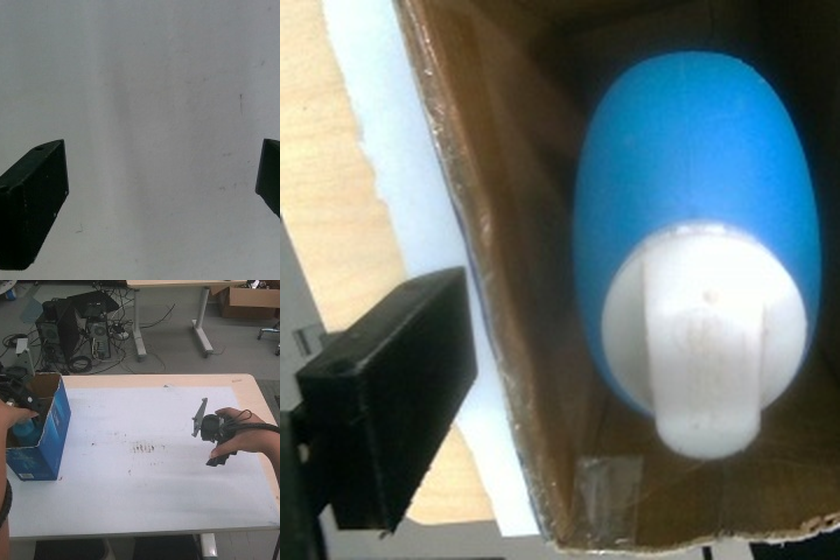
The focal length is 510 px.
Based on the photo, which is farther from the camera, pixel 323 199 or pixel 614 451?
pixel 323 199

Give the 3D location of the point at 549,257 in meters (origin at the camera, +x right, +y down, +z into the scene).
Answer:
(-0.003, -0.007, 0.158)

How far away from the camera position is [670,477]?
0.488 ft

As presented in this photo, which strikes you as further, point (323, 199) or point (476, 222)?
point (323, 199)

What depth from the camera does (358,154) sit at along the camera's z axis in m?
0.316

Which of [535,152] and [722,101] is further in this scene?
[535,152]

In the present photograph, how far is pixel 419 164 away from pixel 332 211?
75mm

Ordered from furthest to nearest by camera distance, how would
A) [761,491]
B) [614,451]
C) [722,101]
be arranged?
[614,451], [761,491], [722,101]

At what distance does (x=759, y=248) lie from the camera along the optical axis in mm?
71

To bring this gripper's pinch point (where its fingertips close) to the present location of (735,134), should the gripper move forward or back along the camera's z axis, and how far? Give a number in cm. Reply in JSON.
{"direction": "back", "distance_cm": 3.3}

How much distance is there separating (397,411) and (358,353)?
11mm

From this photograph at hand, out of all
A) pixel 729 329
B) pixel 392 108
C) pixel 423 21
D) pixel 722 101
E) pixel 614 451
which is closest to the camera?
pixel 729 329

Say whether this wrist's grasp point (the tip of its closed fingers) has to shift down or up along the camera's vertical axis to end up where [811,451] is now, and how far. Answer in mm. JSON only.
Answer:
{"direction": "down", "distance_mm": 43}

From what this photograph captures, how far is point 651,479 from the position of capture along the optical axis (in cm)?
14.8

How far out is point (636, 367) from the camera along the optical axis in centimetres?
6.8

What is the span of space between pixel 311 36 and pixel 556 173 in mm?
211

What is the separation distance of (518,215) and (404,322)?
0.206ft

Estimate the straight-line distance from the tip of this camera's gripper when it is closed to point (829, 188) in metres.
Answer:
0.071

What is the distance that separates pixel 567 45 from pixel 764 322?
207mm

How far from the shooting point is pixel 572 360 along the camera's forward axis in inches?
6.43

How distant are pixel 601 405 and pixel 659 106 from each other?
116 millimetres

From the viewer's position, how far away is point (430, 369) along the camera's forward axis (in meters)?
0.089

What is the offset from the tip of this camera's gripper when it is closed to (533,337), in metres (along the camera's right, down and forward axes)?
(-0.030, 0.008, 0.024)

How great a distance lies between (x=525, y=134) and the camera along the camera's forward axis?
0.510 ft

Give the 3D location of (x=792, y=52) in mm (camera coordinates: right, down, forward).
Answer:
(80, -79, 166)

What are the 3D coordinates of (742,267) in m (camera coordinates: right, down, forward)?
(0.026, -0.002, 0.069)

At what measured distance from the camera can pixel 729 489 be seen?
0.456 ft
